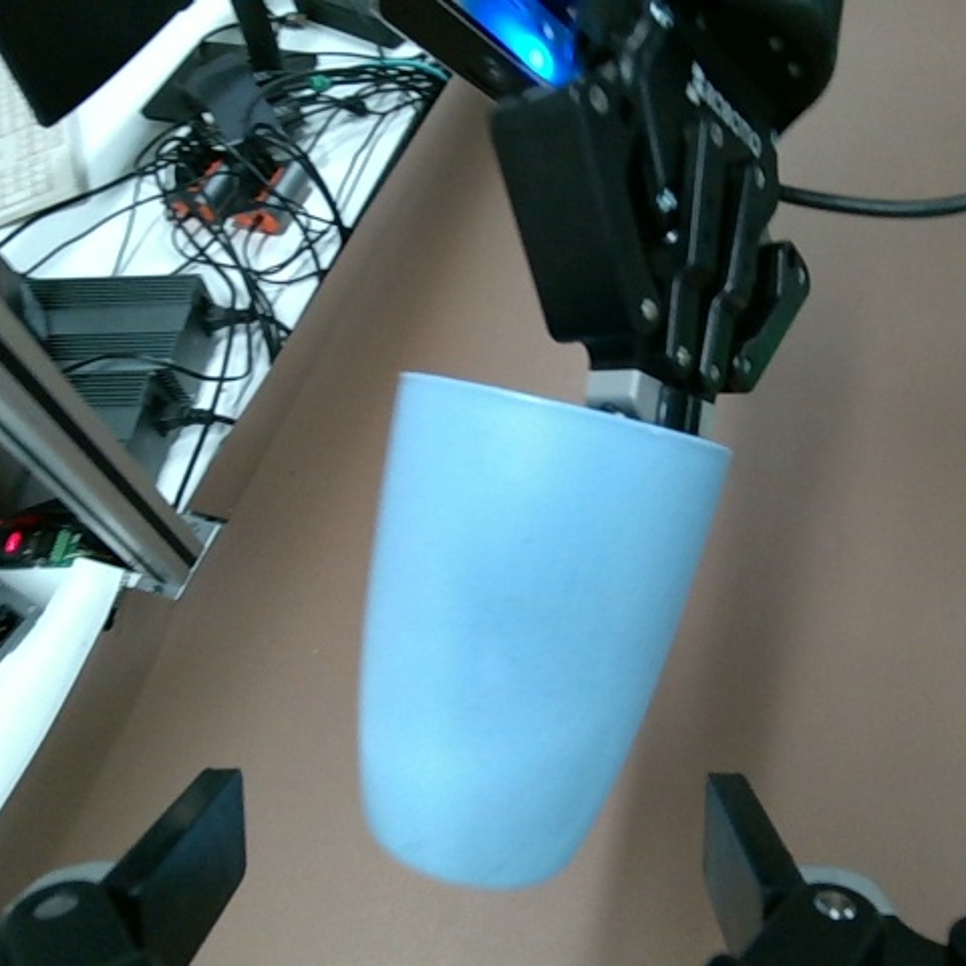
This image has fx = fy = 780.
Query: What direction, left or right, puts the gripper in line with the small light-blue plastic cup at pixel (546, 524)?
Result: Right
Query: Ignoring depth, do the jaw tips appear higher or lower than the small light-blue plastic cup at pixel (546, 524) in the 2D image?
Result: Lower
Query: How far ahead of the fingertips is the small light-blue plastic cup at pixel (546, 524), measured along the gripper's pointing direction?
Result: 33 mm
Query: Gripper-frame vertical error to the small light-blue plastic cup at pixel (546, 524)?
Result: 52 mm up
